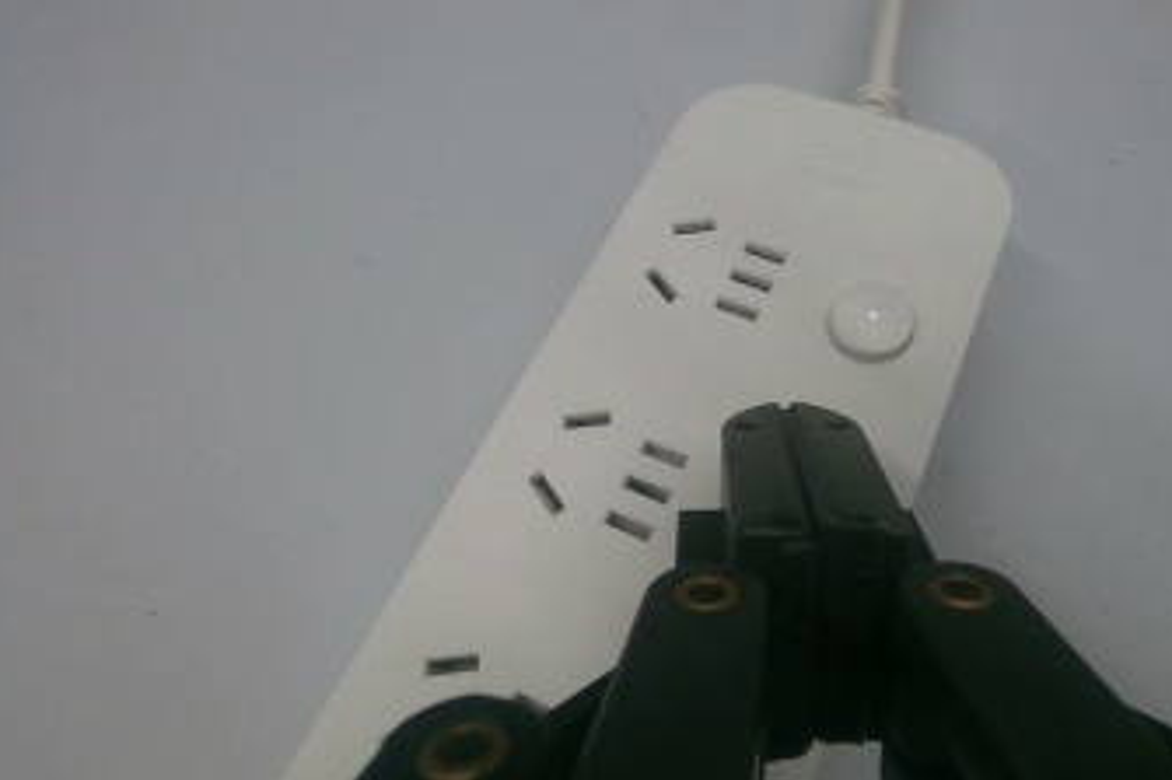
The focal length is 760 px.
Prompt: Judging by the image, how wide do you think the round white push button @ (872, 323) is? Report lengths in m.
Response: Around 0.015 m, I'd say.

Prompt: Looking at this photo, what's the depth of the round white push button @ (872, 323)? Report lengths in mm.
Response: Roughly 128 mm.

